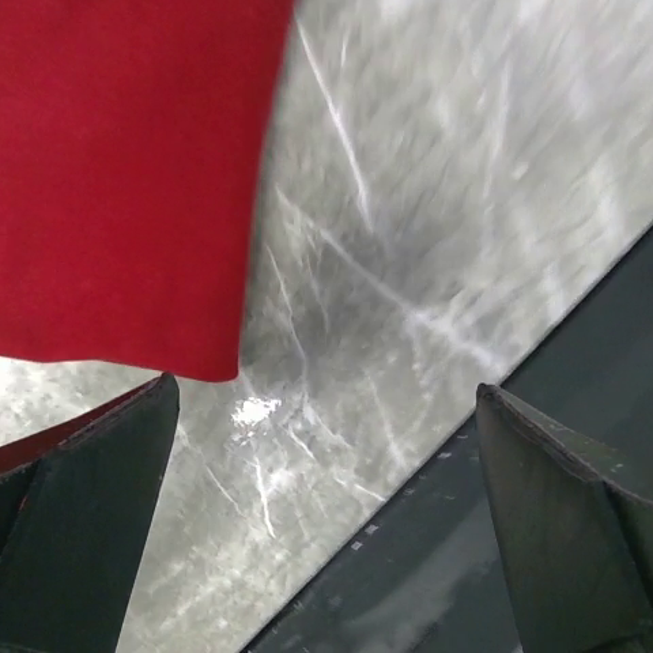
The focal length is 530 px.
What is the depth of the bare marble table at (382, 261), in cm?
26.2
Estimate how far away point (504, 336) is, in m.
0.28
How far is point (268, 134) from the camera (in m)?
0.24
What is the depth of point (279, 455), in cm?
25.5
